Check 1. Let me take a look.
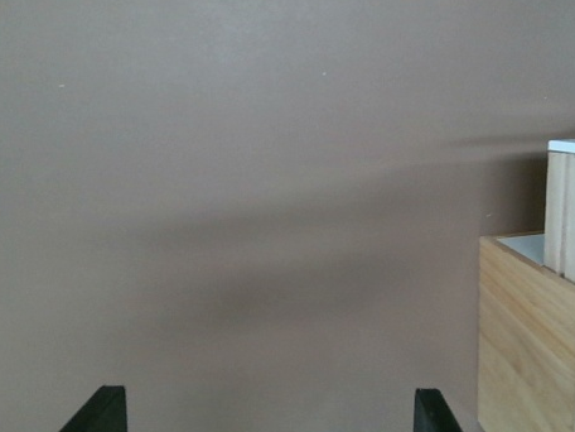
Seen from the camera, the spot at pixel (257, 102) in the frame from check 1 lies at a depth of 526 mm.
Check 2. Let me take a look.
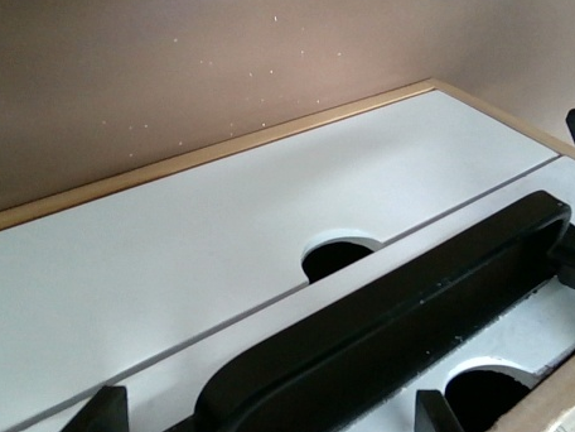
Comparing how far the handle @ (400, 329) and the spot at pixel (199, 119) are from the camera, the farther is the spot at pixel (199, 119).
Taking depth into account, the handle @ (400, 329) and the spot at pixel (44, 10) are 188 mm apart.
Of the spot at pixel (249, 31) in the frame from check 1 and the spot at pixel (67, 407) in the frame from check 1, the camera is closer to the spot at pixel (249, 31) in the frame from check 1.
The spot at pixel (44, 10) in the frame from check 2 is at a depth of 200 mm.
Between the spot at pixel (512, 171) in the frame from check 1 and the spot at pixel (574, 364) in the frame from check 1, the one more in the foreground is the spot at pixel (574, 364) in the frame from check 1.
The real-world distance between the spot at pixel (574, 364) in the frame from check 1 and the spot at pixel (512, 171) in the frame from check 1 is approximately 235 mm.
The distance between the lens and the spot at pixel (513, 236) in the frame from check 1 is 579 mm.
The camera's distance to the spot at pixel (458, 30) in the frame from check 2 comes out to 348 mm.
